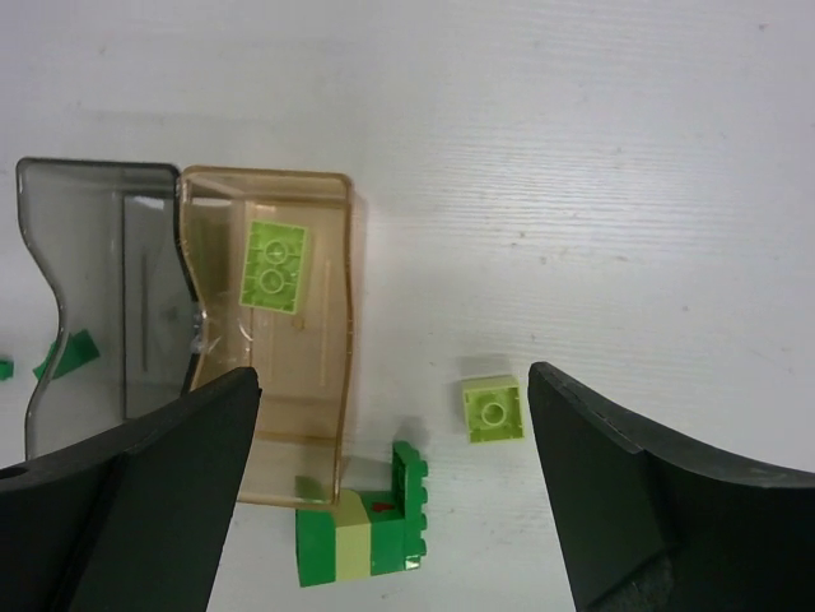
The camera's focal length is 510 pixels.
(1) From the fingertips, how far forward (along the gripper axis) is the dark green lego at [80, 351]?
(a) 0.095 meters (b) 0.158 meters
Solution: (a) 0.095 meters
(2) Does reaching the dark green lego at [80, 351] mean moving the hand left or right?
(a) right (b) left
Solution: (b) left
